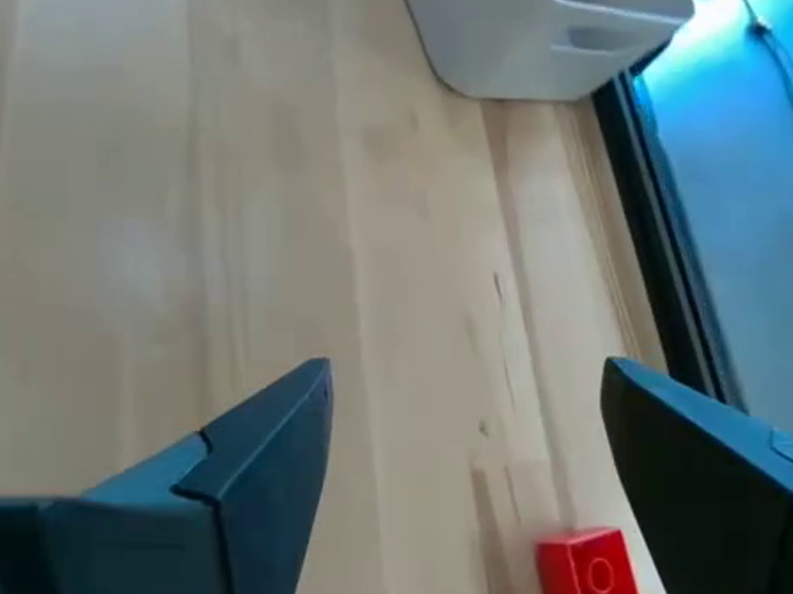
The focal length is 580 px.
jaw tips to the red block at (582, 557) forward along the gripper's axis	8.2 cm.
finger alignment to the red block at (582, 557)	Right: 5.5 cm, down: 12.9 cm.
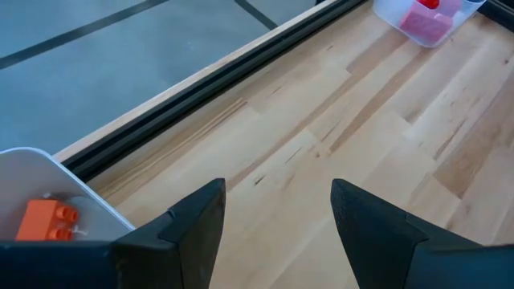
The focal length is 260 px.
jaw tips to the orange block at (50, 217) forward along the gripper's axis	7.2 cm.
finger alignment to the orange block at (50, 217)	Left: 17.2 cm, down: 6.4 cm.
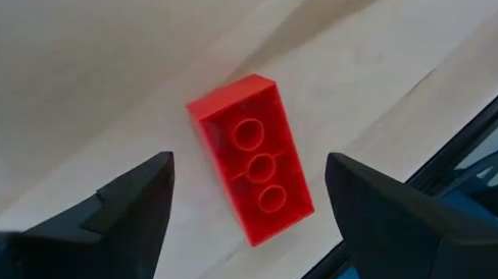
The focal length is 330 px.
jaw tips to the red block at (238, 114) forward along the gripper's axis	2.2 cm.
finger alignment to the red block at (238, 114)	Left: 0.6 cm, up: 1.1 cm.
